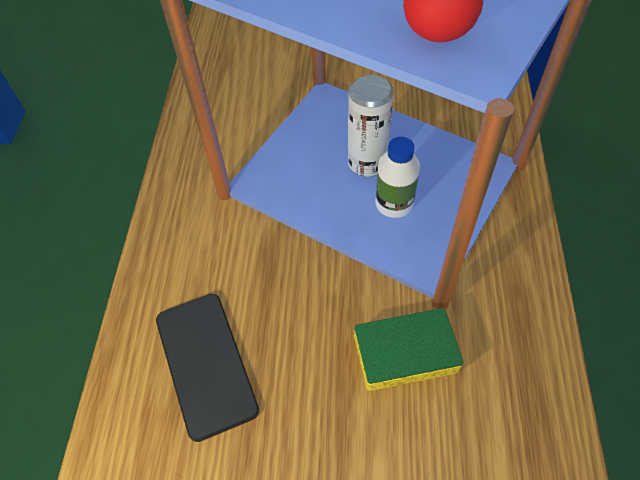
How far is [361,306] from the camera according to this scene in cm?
68.9

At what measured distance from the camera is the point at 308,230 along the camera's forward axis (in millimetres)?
738

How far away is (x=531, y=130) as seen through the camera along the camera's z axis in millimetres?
727

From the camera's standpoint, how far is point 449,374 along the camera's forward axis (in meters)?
0.636

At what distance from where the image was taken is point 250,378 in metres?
0.645

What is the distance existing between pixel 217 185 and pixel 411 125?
0.945 feet

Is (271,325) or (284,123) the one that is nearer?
(271,325)

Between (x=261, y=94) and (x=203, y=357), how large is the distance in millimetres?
427

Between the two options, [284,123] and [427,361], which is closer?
[427,361]

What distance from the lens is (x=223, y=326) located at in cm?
67.1

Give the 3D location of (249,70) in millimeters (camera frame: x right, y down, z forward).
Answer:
(-111, -267, 920)

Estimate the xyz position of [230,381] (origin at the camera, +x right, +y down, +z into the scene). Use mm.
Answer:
(-97, 154, 635)

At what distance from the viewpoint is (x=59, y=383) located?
1615 millimetres

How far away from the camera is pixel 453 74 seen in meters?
0.447

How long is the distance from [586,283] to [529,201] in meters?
1.110

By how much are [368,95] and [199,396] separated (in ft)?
1.266

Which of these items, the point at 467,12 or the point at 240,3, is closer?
the point at 467,12
